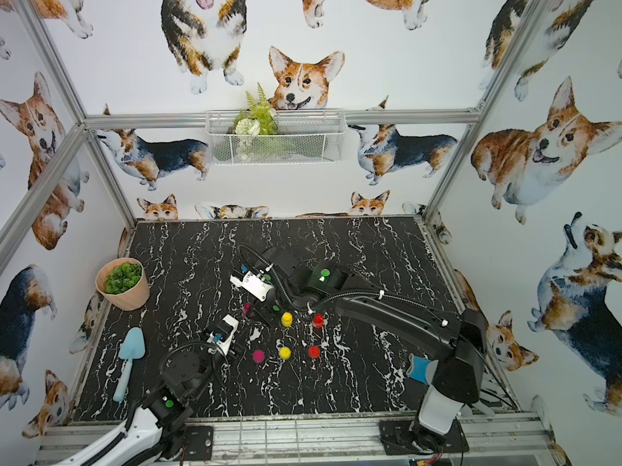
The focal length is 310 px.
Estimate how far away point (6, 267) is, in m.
0.622
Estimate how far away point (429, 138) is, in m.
1.033
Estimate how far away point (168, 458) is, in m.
0.662
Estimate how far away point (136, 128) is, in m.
0.976
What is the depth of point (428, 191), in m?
1.195
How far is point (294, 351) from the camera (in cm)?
90.3
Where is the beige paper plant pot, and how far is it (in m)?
(129, 299), 0.905 m
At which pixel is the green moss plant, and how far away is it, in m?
(124, 276), 0.927 m
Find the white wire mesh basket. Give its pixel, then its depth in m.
(317, 135), 0.863 m
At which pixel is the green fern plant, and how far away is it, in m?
(259, 118), 0.839 m
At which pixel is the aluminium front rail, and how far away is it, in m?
(358, 444), 0.756 m
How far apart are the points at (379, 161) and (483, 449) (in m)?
0.866
